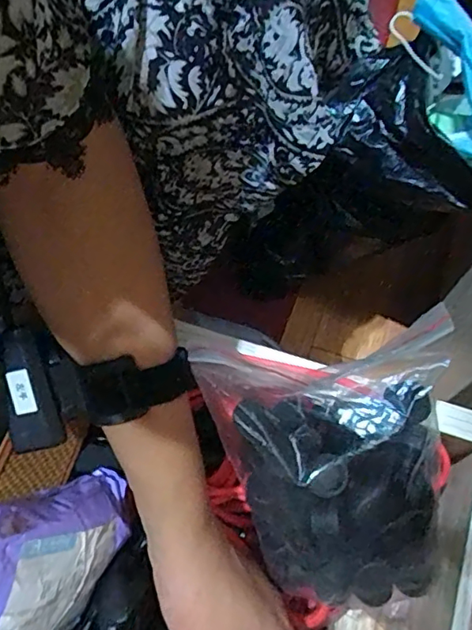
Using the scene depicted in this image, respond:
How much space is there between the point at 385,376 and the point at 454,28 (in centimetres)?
23.4

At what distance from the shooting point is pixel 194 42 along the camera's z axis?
0.249 metres

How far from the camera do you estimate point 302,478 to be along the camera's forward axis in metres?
0.302

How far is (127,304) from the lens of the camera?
0.269 m

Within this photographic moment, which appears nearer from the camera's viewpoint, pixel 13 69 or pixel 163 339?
pixel 13 69

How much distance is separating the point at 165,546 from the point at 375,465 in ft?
0.408

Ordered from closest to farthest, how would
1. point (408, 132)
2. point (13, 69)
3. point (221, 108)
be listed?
point (13, 69)
point (221, 108)
point (408, 132)

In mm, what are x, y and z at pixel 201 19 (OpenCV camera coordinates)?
(-16, -132, 243)

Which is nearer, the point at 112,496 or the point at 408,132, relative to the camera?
the point at 112,496

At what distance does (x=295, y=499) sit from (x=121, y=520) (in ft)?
0.388

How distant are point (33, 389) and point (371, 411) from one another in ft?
0.607

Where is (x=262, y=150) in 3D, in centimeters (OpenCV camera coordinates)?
(1.5, -9.0, 30.1)

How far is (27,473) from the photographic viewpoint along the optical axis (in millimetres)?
360

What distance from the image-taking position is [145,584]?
1.169ft

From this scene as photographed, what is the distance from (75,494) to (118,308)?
0.147 metres

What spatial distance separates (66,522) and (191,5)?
28.0 centimetres

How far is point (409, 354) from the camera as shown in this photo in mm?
296

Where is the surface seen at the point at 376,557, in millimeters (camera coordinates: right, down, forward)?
(79, 137, 316)

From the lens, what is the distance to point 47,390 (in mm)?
297

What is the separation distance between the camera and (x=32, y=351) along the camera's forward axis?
0.967ft

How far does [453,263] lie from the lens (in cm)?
50.1

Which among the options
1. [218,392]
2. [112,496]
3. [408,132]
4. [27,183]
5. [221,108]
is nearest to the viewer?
[27,183]
